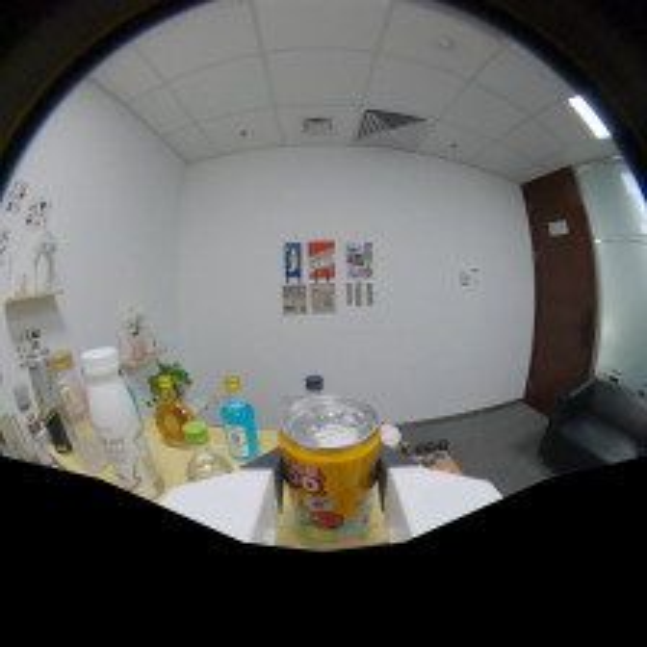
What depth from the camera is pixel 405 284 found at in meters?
1.954

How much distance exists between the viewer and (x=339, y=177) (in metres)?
1.829

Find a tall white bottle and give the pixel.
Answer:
[108, 423]

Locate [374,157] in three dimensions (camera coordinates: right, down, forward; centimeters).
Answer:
(43.8, -146.3, 181.1)

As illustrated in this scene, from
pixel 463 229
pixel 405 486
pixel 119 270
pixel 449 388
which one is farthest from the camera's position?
pixel 449 388

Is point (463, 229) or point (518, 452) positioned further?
point (463, 229)

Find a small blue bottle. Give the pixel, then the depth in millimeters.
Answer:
(238, 423), 242 millimeters

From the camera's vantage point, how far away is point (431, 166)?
1.829m

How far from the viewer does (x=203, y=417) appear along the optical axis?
6.566 feet

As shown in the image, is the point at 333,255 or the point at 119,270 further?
the point at 333,255

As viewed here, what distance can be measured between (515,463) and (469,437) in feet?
1.870

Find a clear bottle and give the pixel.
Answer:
[206, 457]

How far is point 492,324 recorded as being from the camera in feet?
6.661

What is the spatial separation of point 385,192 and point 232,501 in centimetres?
220.8

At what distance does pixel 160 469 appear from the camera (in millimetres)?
206

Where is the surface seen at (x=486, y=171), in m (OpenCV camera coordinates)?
(1.719, -1.621, 1.842)

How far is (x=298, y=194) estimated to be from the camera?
1.836 meters

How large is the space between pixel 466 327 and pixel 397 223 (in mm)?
1103

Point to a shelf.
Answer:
(36, 298)

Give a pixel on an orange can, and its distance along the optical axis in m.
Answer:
[330,472], 0.096 m

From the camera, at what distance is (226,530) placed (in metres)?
0.051

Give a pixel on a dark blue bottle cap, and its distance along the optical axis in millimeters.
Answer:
[313,385], 250 millimeters

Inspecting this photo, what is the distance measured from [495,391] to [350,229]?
2153mm
